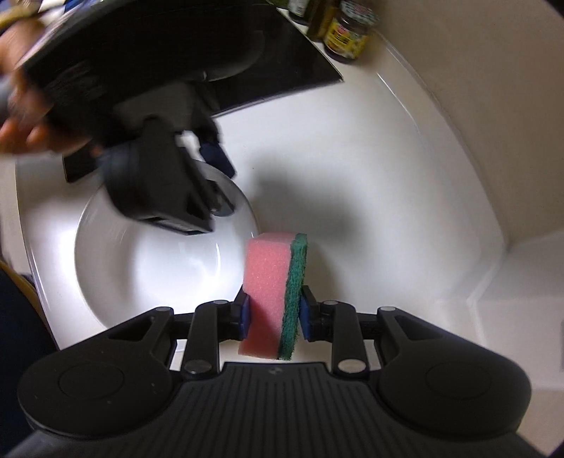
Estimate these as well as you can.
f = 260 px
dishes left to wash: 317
[request] i need the depth for the black cooktop near (282,70)
(in metres) Number only.
[reply] 0.331
[request] Find the distance between the spot at pixel (314,212) and the camera. (in metres) Number only.
[reply] 0.293
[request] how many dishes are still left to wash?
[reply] 317 dishes
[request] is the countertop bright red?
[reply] no, it's white
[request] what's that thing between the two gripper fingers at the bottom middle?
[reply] that's a two-tone sponge, pink with a green side.
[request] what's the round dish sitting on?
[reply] it's sitting on the white countertop.
